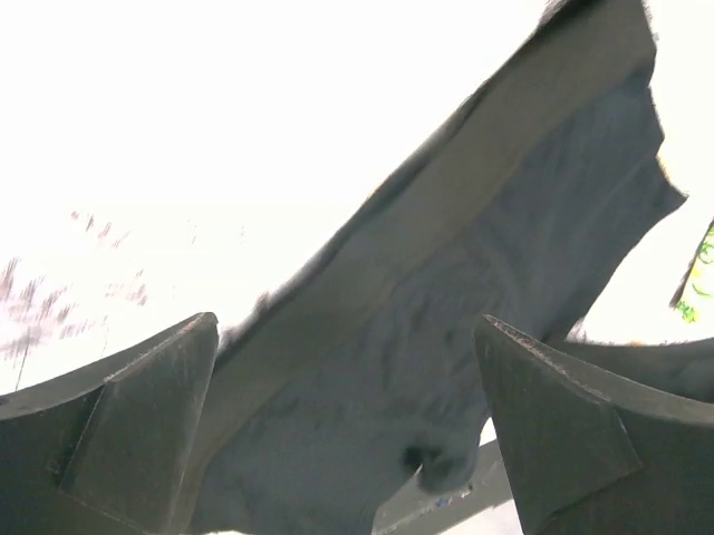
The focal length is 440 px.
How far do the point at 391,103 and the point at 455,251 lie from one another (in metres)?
0.089

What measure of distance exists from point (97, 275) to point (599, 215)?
11.00 inches

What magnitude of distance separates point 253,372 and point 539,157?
176mm

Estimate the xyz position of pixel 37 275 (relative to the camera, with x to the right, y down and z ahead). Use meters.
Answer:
(-0.097, 0.001, 0.134)

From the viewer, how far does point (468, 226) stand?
221 millimetres

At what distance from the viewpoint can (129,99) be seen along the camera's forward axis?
0.124 meters

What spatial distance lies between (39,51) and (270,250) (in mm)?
91

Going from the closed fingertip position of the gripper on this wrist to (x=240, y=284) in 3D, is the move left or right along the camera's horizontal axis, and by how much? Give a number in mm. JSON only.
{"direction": "left", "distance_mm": 41}

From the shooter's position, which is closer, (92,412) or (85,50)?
(92,412)

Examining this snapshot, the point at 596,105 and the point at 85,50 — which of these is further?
the point at 596,105

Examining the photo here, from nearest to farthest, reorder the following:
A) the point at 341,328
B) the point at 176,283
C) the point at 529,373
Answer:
the point at 529,373, the point at 176,283, the point at 341,328

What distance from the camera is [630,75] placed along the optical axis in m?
0.222

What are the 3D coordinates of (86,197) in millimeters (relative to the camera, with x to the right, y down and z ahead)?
(-79, -22, 131)

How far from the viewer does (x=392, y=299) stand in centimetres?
21.9

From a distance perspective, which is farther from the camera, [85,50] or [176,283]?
[176,283]

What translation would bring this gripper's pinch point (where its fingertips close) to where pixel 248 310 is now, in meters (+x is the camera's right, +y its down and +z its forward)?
(-0.040, -0.002, 0.030)

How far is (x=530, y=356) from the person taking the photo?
0.105 meters

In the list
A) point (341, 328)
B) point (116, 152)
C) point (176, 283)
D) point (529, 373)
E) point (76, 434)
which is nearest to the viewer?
point (76, 434)

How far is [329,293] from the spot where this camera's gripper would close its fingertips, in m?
0.047

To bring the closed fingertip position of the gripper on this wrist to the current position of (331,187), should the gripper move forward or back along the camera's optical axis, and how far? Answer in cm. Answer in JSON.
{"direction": "forward", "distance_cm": 2.1}

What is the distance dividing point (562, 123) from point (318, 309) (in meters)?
0.152

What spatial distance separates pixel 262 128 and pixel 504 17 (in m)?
0.108

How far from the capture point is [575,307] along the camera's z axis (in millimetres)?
317

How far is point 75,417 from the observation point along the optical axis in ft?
0.242

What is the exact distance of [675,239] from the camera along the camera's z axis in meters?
0.352

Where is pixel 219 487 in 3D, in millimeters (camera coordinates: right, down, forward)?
(-66, 110, 220)

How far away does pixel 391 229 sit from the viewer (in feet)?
0.638
